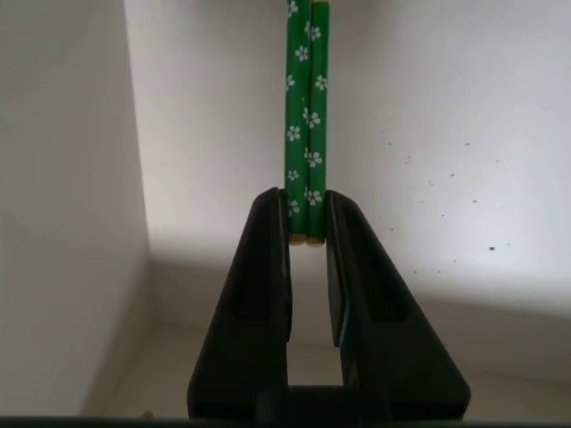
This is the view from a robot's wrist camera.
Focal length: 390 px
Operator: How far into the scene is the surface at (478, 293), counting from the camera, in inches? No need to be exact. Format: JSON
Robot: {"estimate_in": 10}
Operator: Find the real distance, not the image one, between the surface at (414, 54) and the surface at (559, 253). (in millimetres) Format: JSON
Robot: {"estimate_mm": 143}
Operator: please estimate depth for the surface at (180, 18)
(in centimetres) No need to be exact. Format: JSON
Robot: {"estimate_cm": 20}
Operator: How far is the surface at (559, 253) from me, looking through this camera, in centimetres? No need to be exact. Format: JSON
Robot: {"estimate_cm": 23}
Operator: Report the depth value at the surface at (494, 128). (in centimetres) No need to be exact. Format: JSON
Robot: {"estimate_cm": 20}
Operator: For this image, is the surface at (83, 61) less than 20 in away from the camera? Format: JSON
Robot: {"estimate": true}
